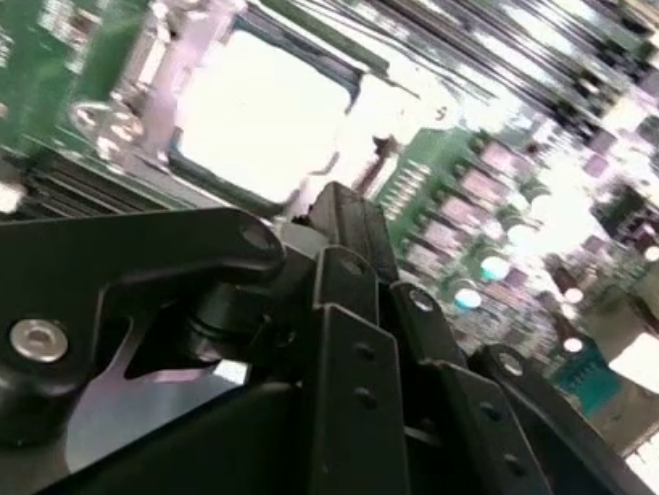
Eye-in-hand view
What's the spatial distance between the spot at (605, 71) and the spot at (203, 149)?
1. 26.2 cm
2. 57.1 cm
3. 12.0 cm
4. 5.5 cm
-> 3
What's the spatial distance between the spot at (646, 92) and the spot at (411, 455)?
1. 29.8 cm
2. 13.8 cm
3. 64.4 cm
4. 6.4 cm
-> 2
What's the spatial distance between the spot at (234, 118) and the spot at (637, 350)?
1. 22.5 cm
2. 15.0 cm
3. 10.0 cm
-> 2
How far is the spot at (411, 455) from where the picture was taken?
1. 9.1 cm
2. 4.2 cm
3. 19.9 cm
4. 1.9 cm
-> 1
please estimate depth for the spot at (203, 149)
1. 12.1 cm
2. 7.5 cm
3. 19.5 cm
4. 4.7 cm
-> 3
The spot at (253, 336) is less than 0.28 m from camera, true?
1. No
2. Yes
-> 2
